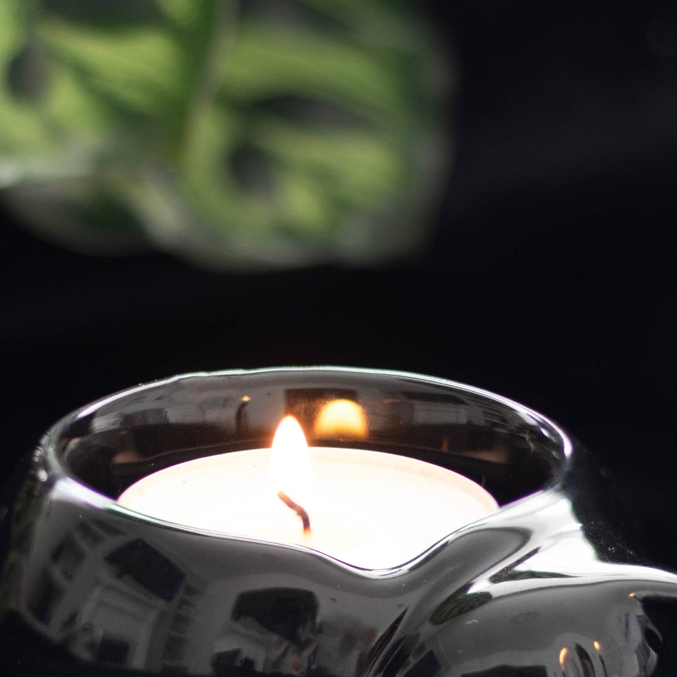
Prompt: For the log: distance between the lit tealight candle near column 317, row 496 and the curled up cat figurine near column 324, row 661, in centimetres? Answer in a sentence.
Response: The lit tealight candle near column 317, row 496 and the curled up cat figurine near column 324, row 661 are 3.6 centimetres apart.

Prompt: What's the depth to the candle flame near column 291, row 469, in centimetres? Answer in a sentence.
Response: The range from the camera to the candle flame near column 291, row 469 is 22.2 centimetres.

Prompt: What's the z-distance of the curled up cat figurine from the camera, in centimetres? Answer in a sentence.
Response: From where the picture was taken, the curled up cat figurine is about 19.9 centimetres away.

Prompt: Check whether the distance from the camera to the lit tealight candle is below 10 centimetres. (Y/N)
Response: N

Prompt: What's the camera's distance to the point at column 148, row 149, in centimetres? Answer in a sentence.
Response: The depth of the point at column 148, row 149 is 25.1 centimetres.

Prompt: How far away from the viewer does the point at column 235, row 393 sit, in centimetres? Answer in a sentence.
Response: The scene depth at the point at column 235, row 393 is 23.2 centimetres.

Prompt: What depth would a depth sensor at the camera report for the point at column 441, row 455, in centimetres? Answer in a sentence.
Response: The point at column 441, row 455 is at a depth of 23.3 centimetres.

